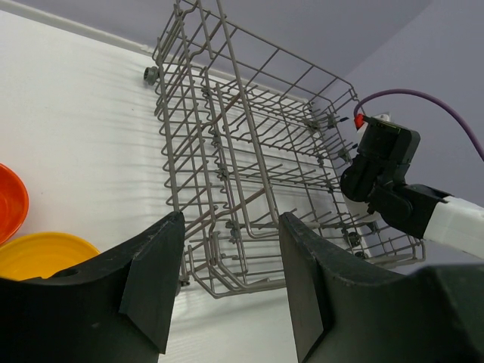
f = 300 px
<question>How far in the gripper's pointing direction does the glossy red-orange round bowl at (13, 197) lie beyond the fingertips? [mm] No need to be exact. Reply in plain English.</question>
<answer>110 mm.</answer>
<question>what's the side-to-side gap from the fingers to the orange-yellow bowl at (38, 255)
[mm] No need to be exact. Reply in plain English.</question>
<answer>211 mm left, approximately.</answer>
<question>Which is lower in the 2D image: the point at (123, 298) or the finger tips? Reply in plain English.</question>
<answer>In the 2D image, the point at (123, 298) appears lower than the finger tips.</answer>
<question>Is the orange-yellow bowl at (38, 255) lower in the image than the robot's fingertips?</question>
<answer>Yes.</answer>
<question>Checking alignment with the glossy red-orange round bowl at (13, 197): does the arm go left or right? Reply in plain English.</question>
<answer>Left, that's it.</answer>
